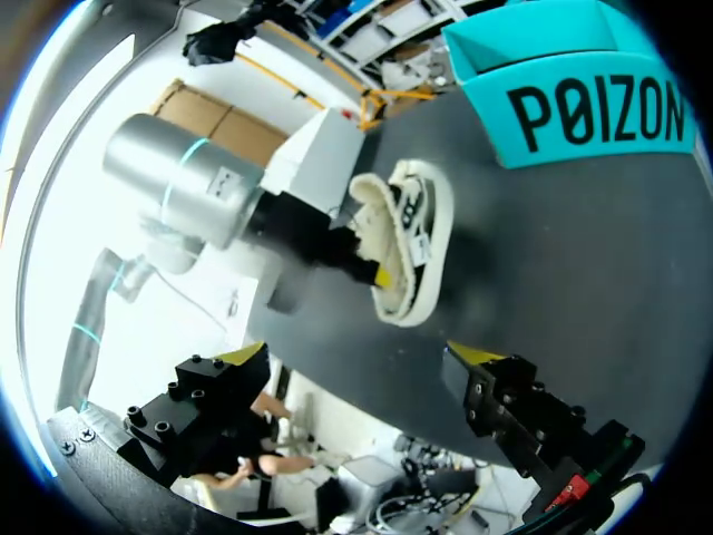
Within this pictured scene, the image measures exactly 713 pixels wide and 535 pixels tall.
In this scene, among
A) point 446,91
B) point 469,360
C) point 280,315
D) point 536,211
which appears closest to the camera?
point 469,360

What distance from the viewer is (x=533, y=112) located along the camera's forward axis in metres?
0.17

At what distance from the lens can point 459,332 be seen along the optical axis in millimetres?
260

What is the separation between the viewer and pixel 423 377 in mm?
270

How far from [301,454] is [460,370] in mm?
1885

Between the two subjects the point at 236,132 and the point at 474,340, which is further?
the point at 236,132

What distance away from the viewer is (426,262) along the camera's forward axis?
28.9cm

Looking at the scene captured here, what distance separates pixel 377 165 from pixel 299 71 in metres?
1.94

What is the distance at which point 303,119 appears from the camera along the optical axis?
1815 mm

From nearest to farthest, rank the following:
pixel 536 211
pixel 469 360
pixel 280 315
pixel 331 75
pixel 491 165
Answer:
1. pixel 469 360
2. pixel 536 211
3. pixel 491 165
4. pixel 280 315
5. pixel 331 75

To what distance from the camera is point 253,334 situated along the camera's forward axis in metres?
0.71

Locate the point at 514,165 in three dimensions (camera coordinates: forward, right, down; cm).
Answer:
(26.0, 22.3, -14.0)

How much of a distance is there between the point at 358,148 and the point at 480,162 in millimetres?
387

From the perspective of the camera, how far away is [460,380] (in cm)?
8.3

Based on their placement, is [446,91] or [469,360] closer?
[469,360]

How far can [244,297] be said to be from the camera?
4.359 ft

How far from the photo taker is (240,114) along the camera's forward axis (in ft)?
4.43

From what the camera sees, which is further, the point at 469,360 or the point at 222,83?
the point at 222,83

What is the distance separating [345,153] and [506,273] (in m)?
0.50

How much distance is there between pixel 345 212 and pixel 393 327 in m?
0.31

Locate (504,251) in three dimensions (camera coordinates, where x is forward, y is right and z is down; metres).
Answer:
(0.250, 0.181, -0.016)

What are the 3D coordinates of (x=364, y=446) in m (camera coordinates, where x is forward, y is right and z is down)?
(1.034, 0.044, 1.018)

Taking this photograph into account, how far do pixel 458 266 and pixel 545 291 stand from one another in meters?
0.12
